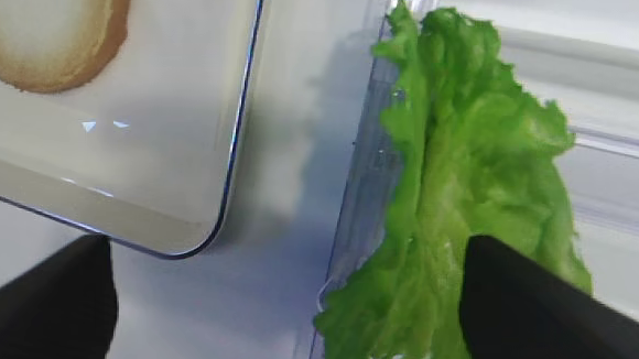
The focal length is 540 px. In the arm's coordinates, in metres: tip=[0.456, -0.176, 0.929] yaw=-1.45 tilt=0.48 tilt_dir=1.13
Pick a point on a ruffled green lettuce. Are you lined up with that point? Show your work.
Ruffled green lettuce: pixel (467, 191)
Where the gripper would land: (396, 181)
Gap right in the image ≈ 0.035 m
Gap up in the image ≈ 0.013 m
Image right, in the arm's axes = (cos(yaw), sin(yaw)) = (cos(-1.45), sin(-1.45)) = (0.121, -0.993)
Image up, in the arm's axes = (-sin(yaw), cos(yaw)) = (0.993, 0.121)
Move = gap right * image right + gap up * image up = 0.035 * (0.121, -0.993) + 0.013 * (0.993, 0.121) = (0.017, -0.033) m
Goal = tip + move = (0.456, -0.176) + (0.017, -0.033) = (0.473, -0.209) m
Distance to move = sqrt(0.017^2 + (-0.033)^2) = 0.037 m
Lined up (within 0.02 m)? 0.037 >= 0.02, so no
